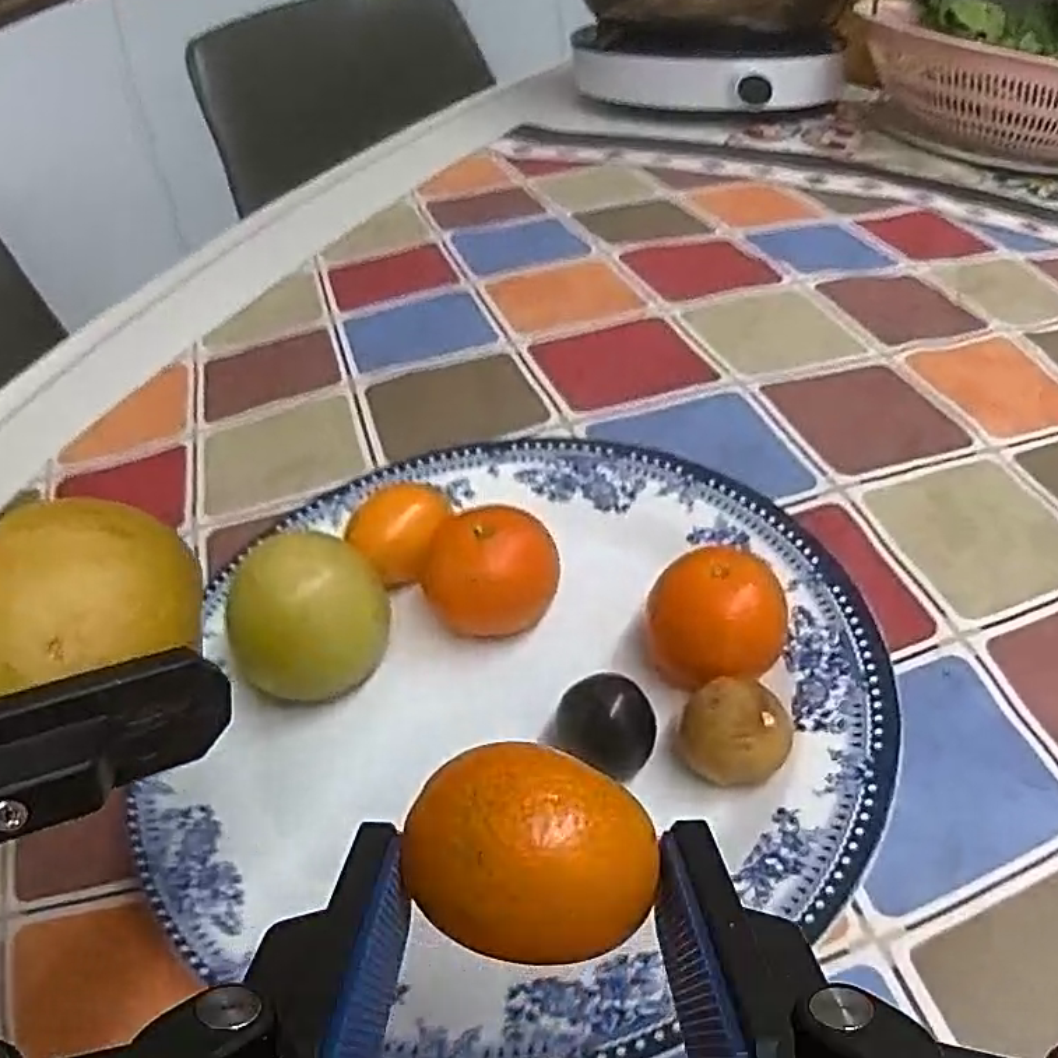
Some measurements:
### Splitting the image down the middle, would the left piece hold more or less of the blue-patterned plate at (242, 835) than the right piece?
more

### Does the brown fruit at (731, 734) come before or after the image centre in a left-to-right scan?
after

